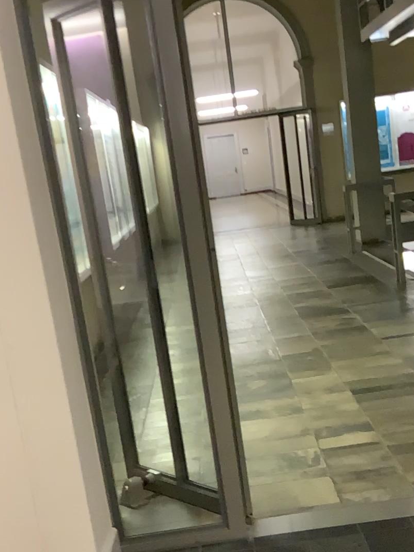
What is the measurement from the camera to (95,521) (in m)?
2.76

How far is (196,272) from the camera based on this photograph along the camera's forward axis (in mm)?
2933

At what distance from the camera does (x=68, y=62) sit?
3.50m

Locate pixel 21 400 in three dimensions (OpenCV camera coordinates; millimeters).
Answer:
(-607, 408, 2697)

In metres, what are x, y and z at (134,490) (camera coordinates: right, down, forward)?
(-0.32, 0.95, 3.60)

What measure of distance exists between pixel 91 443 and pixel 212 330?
605 millimetres

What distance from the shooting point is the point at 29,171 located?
8.57 feet

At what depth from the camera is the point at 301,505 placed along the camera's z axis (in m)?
3.28

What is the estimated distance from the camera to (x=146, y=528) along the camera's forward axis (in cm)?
325

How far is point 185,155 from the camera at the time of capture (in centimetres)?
290

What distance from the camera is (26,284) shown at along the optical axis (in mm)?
2621

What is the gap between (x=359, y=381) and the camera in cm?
487

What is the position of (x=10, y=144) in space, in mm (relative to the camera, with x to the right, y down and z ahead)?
(-597, -397, 2575)
